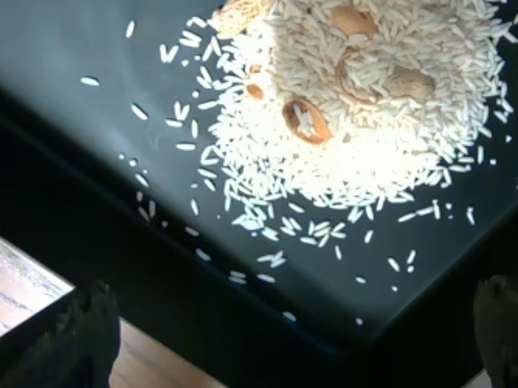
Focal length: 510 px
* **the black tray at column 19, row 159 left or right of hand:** Left
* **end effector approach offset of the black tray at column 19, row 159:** 86 mm
